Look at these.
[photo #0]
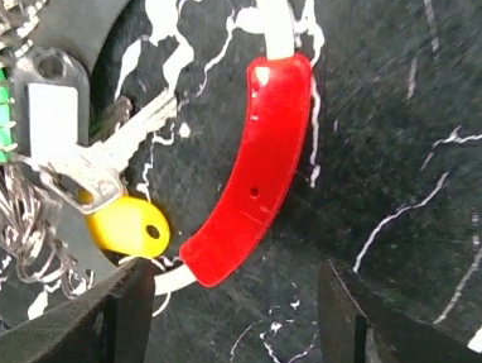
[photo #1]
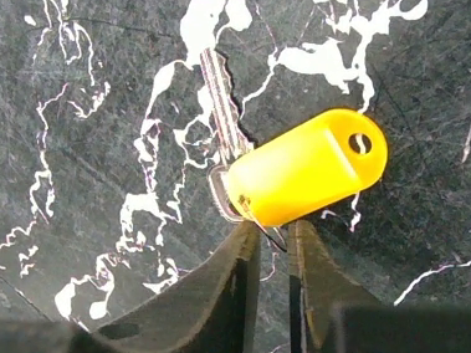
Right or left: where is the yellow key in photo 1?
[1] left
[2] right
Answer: [2] right
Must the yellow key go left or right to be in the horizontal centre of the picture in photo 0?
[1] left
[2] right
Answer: [2] right
